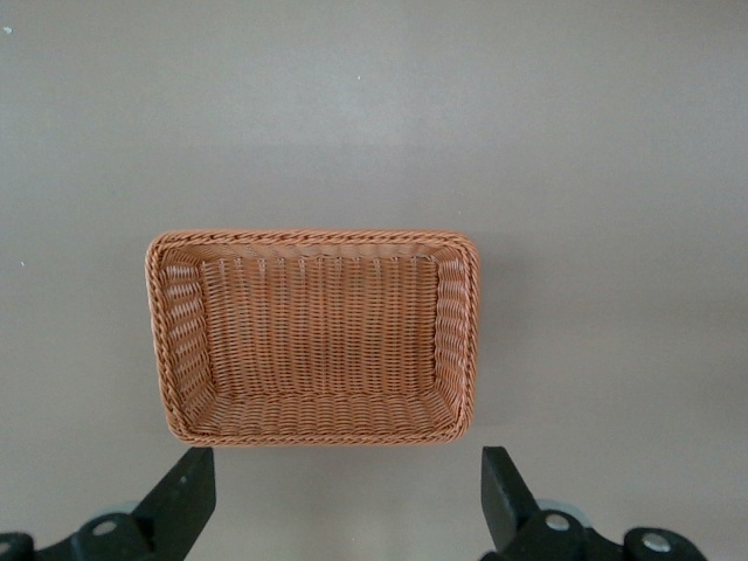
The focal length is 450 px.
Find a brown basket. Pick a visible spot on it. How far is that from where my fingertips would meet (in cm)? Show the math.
Where the fingertips would meet: at (349, 456), depth: about 16.4 cm
Brown basket: at (311, 339), depth: about 54.2 cm
Ahead = object depth - fingertip depth = 54.2 - 16.4 = 37.8 cm
Right of the fingertips: about -6.9 cm
Down from the fingertips: about 0.2 cm
Total distance = sqrt(ahead^2 + right^2 + down^2) = sqrt(37.8^2 + (-6.9)^2 + 0.2^2) = 38.4 cm
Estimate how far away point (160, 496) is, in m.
0.118
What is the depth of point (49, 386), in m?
0.551
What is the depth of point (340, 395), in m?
0.557
